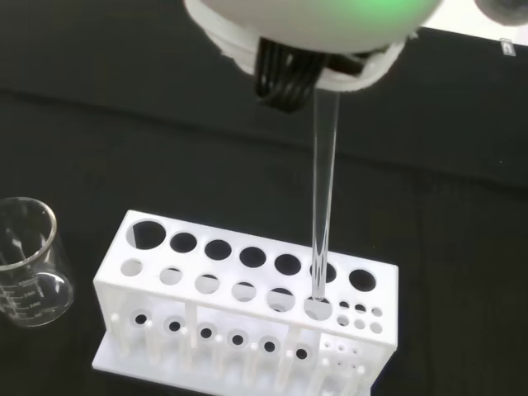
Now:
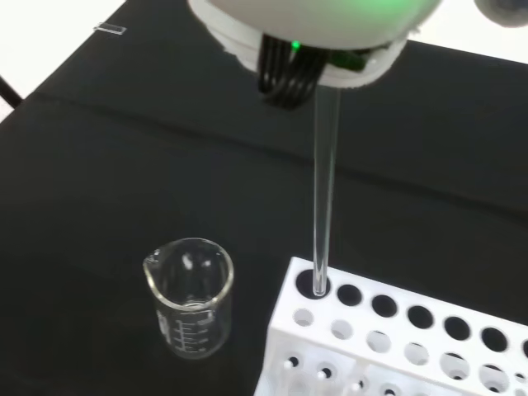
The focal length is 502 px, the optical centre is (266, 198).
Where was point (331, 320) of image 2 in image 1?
[161, 268]
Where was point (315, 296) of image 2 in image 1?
[148, 246]
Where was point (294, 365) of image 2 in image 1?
[142, 322]
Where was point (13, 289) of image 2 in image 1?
out of view
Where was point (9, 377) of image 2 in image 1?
out of view
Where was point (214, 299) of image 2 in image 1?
[31, 257]
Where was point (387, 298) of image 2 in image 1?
[223, 242]
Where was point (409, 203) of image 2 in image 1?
[271, 159]
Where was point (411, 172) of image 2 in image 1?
[275, 129]
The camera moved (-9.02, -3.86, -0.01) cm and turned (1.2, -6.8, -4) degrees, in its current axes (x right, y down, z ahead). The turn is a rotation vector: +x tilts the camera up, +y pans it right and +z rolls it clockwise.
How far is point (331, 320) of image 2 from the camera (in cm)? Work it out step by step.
In image 1: (161, 268)
Lens distortion: small
Without the rotation = (161, 268) rotated by (-1.2, 6.8, 4) degrees = (217, 272)
Shift in x = 217 - 331 = -114 px
Pixels from centre = 217 - 266 = -49 px
Depth = (focal length · move right - pixels from centre · move ahead) / shift = (502 · (-9.02) - (-49) · (-0.01)) / (-114) = (-4528.04 - 0.49) / (-114) = -4528.53 / (-114) = 39.7 cm
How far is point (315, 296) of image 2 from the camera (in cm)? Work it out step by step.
In image 1: (148, 246)
Lens distortion: small
Without the rotation = (148, 246) rotated by (-1.2, 6.8, 4) degrees = (206, 249)
Shift in x = 206 - 315 = -109 px
Pixels from centre = 206 - 266 = -60 px
Depth = (focal length · move right - pixels from centre · move ahead) / shift = (502 · (-9.02) - (-60) · (-0.01)) / (-109) = (-4528.04 - 0.6) / (-109) = -4528.64 / (-109) = 41.5 cm
